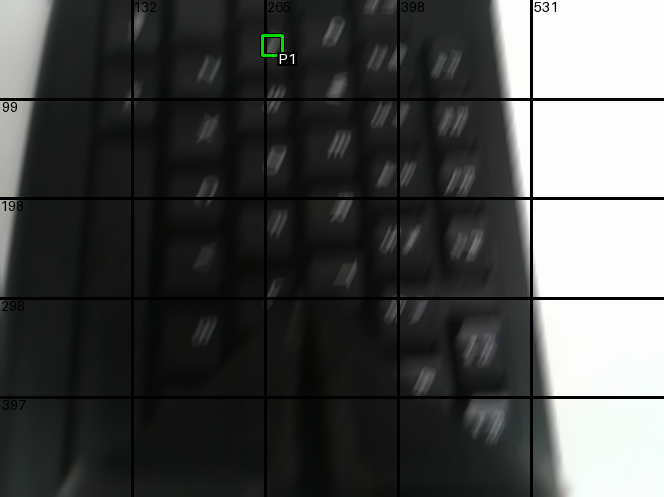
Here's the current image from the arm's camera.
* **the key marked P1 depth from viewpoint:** 16.7 cm.
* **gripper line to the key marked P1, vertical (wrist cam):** 5.9 cm up.
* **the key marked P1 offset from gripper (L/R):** 0.9 cm to the left.
